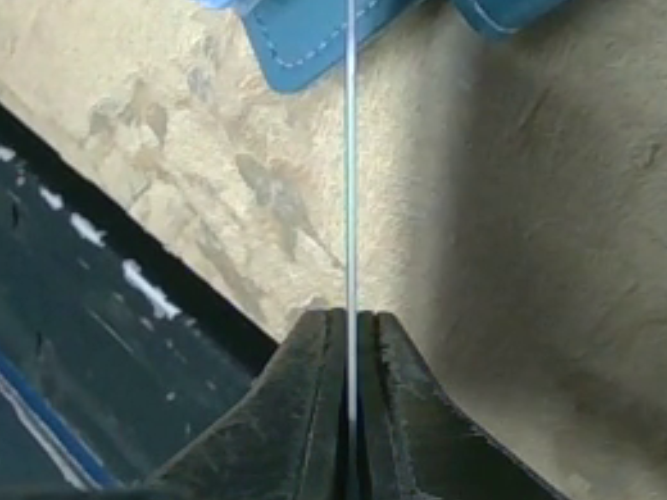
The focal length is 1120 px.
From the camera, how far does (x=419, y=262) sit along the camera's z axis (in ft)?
0.56

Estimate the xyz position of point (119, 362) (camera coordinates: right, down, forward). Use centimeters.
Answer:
(-4.6, 2.4, 24.3)

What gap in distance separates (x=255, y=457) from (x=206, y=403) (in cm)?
13.2

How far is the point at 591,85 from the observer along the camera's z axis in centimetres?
13.6

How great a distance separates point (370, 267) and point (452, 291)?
0.02 metres

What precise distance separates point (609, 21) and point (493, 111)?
23 mm

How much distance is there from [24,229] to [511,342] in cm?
13.9

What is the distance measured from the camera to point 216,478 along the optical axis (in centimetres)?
8.7

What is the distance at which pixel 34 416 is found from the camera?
278 mm

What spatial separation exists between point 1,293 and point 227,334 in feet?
0.29

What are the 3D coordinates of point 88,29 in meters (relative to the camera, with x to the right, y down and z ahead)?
(-0.048, -0.044, 0.219)

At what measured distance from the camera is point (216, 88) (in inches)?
7.62

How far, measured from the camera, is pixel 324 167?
17.9 cm

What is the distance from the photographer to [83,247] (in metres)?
0.24

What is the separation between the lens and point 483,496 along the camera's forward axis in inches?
3.32

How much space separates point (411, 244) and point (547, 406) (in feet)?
0.10

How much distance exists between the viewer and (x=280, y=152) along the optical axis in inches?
7.33

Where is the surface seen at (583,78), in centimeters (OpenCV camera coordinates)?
(3.1, -2.1, 13.6)
